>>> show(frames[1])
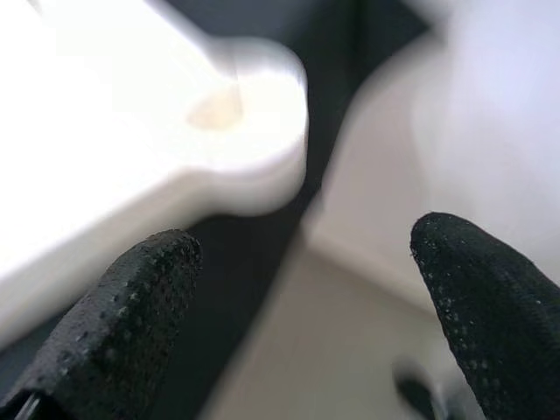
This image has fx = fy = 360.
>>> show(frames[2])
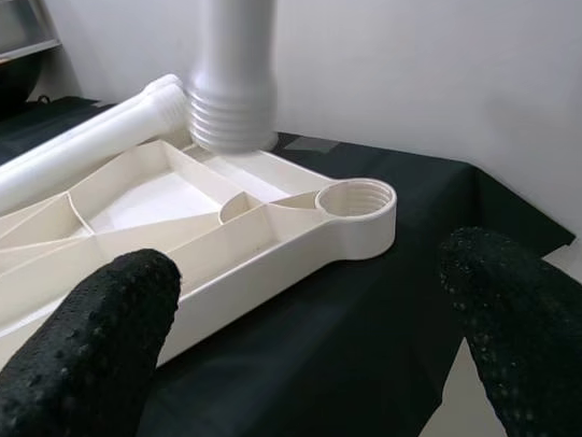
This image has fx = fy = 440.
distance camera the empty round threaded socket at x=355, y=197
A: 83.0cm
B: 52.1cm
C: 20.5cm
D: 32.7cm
D: 32.7cm
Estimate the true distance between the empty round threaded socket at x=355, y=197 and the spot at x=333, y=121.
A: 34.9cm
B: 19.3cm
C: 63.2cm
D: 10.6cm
B: 19.3cm
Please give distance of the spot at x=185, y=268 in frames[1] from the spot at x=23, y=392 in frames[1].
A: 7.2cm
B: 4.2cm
B: 4.2cm
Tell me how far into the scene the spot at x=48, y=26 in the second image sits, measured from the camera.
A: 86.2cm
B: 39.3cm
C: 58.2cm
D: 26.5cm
A: 86.2cm
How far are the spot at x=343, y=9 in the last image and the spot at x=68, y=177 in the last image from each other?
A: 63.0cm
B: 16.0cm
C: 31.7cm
C: 31.7cm
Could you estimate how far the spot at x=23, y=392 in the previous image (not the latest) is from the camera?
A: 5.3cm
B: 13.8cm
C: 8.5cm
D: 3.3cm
A: 5.3cm
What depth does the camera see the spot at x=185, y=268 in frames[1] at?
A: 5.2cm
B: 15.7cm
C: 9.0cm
C: 9.0cm
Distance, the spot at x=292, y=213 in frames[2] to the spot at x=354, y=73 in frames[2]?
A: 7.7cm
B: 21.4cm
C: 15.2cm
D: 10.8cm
B: 21.4cm
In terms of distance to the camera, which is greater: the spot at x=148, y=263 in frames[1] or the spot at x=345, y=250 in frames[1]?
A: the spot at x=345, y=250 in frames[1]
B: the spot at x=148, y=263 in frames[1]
A: the spot at x=345, y=250 in frames[1]
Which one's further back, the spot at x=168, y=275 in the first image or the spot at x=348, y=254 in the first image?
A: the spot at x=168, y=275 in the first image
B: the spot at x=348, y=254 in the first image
B: the spot at x=348, y=254 in the first image
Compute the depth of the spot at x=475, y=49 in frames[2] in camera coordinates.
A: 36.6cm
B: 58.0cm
A: 36.6cm
